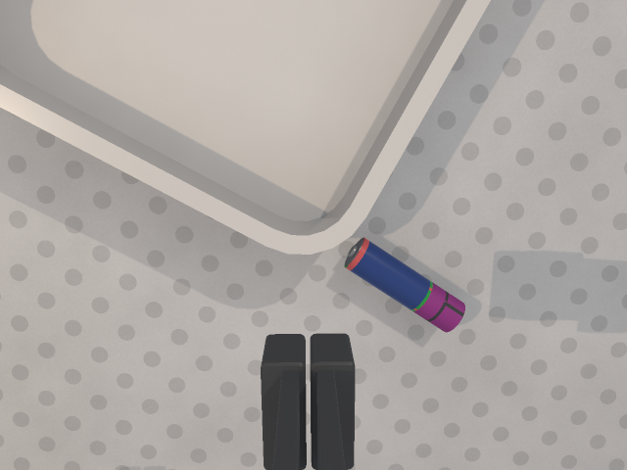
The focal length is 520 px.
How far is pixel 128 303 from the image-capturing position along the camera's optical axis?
217 millimetres

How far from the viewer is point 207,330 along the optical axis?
0.22 meters

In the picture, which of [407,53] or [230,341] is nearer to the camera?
[407,53]

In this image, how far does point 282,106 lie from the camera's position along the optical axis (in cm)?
20.0

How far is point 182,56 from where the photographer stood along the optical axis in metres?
0.20

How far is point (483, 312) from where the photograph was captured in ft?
0.72

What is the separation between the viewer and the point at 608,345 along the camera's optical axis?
0.738 feet

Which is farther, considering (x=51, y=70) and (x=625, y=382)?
(x=625, y=382)

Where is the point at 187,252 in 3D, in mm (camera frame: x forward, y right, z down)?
(214, -51, 7)

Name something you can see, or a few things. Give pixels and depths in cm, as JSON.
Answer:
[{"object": "battery", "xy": [405, 285], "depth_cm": 20.3}]

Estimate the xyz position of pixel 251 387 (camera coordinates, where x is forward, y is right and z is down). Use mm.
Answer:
(226, -27, 66)

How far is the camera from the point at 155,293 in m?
0.22

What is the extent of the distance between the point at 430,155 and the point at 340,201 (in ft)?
0.13

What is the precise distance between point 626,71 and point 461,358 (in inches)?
5.19

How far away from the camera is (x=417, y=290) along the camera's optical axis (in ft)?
0.67

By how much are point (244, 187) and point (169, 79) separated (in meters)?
0.05

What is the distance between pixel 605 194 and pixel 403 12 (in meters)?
0.11

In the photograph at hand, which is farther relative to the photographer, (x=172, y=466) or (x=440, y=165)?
(x=172, y=466)
